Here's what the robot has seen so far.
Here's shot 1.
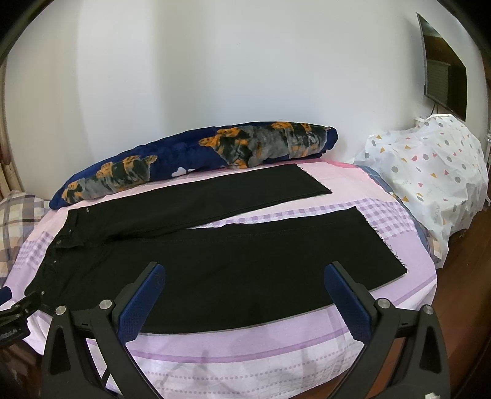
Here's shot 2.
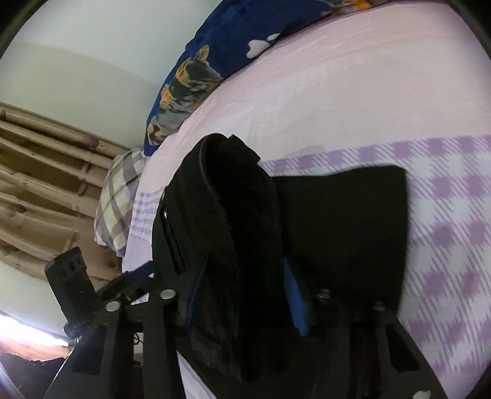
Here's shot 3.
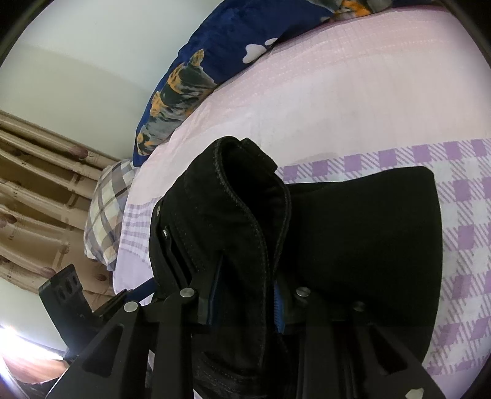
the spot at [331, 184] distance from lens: 11 cm
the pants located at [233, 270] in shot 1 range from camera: 27 cm
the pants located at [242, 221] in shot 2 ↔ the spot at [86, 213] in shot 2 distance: 123 cm
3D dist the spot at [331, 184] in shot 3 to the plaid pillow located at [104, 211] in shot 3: 83 cm
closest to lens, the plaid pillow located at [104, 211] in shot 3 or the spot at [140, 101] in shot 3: The spot at [140, 101] in shot 3
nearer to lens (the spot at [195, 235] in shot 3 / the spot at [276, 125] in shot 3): The spot at [195, 235] in shot 3
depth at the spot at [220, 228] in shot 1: 35 cm
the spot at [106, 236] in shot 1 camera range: 33 cm
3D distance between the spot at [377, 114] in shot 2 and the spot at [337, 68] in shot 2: 8 cm
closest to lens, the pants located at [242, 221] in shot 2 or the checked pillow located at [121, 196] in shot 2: The pants
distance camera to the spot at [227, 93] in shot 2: 31 cm
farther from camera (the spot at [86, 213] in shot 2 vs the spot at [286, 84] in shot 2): The spot at [86, 213] in shot 2
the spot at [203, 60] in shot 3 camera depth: 25 cm
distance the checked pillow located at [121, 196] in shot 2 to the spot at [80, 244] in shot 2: 57 cm
